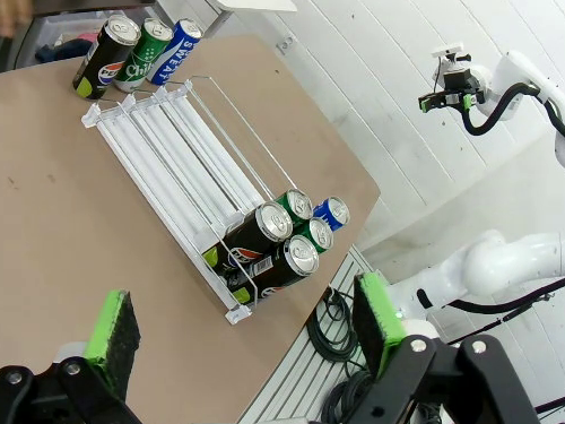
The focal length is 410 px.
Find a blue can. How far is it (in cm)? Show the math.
Location: (332, 210)
Edges: (322, 202), (343, 224)
Span in pixels = sqrt((343 - 322)**2 + (224 - 202)**2) = 30 px
Real span ~ 4.9 cm
Depth = focal length * real span / span in pixels = 410 * 4.9 / 30 = 67.0 cm
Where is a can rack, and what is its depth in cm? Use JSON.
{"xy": [180, 161], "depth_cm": 66.6}
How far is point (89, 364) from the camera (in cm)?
10.7
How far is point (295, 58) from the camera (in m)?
2.133
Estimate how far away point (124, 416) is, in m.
0.087
